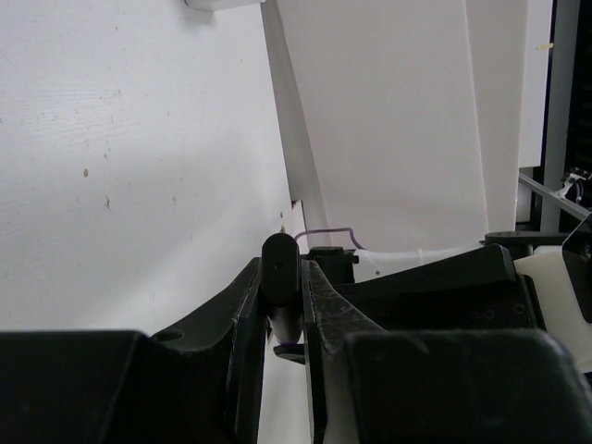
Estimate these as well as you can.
1. Which one is closer up, the spot at (559, 320) or the spot at (524, 191)?
a: the spot at (524, 191)
b: the spot at (559, 320)
b: the spot at (559, 320)
2. From the camera's point of view, how much farther is the spot at (573, 187) than the spot at (384, 282)?
a: 2.498 m
b: 1.304 m
b: 1.304 m
3. In the actual world, the spot at (524, 191) is how far from the spot at (559, 320)?
a: 1.902 m
b: 2.842 m
c: 4.248 m
c: 4.248 m
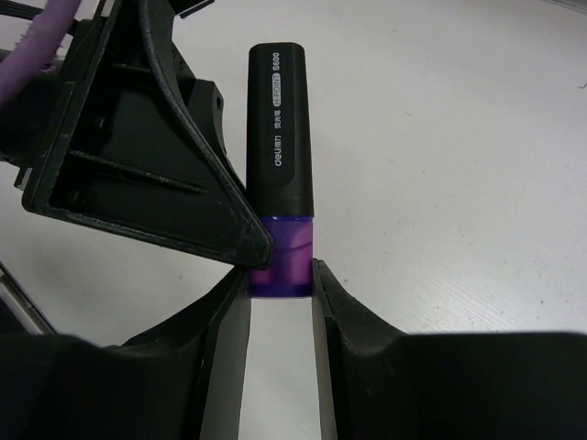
4. Which one is closer up, the spot at (386, 75) or the spot at (16, 96)?
a: the spot at (386, 75)
b: the spot at (16, 96)
b: the spot at (16, 96)
5. From the camera's point of view, how much farther is the spot at (151, 342) than the spot at (83, 392)?
a: 0.021 m
b: 0.013 m
c: 0.035 m
c: 0.035 m
6. In the actual world, the spot at (429, 126) is how far from the spot at (16, 96)?
a: 0.380 m
b: 0.187 m
a: 0.380 m
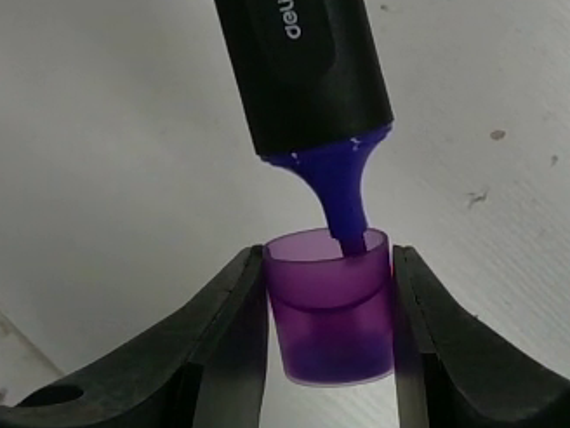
7. In the actual world, the spot at (219, 160) is how far from the spot at (171, 47)?
a: 0.095 m
b: 0.030 m
c: 0.053 m
c: 0.053 m
